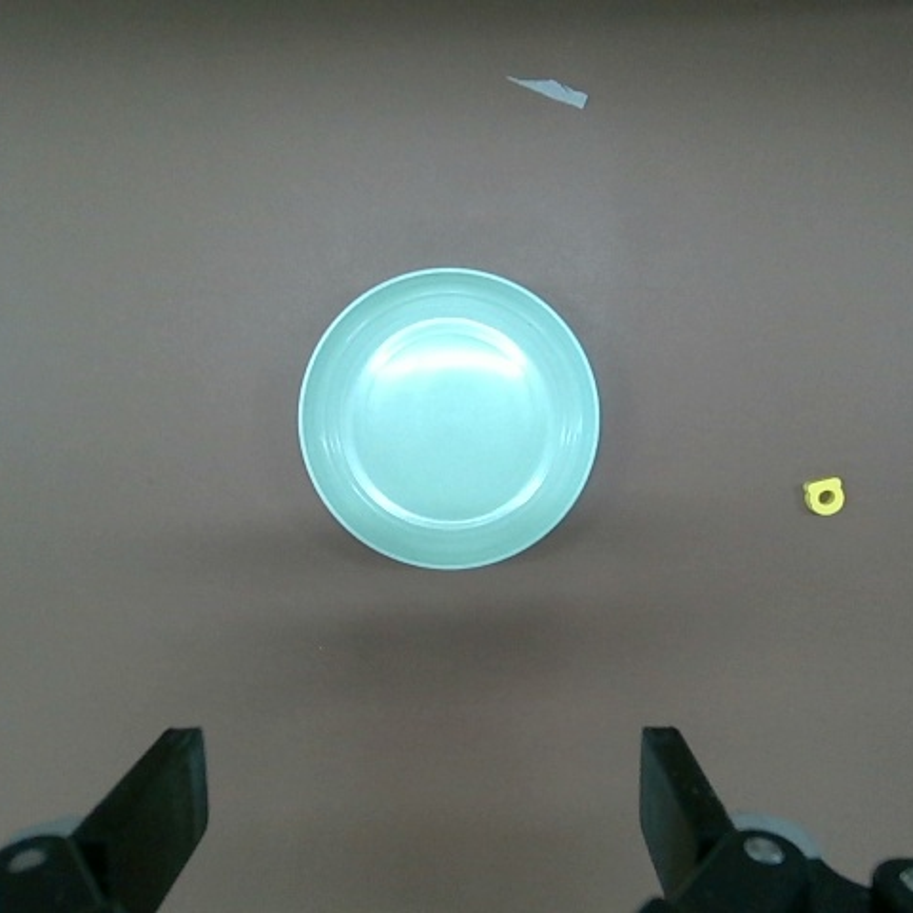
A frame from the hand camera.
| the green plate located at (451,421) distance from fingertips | 0.352 m |
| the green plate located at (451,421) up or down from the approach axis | up |
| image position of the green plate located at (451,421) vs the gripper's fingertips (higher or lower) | higher |
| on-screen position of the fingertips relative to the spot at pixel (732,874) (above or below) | above |
